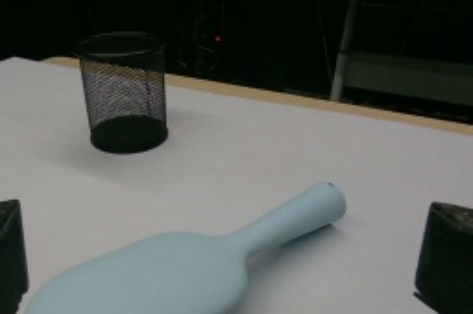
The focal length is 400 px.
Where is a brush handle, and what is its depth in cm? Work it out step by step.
Position in the image: (313, 209)
Opposite edges: (278, 207), (293, 237)
Apparent size = √((293 − 278)² + (237 − 207)²) = 34 px
True size ≈ 2.1 cm
Depth = focal length × true size / apparent size = 400 × 2.1 / 34 = 24.7 cm
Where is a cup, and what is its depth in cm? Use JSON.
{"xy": [121, 56], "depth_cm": 34.7}
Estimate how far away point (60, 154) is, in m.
0.401
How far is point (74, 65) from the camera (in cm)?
81.7
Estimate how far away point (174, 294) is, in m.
0.194
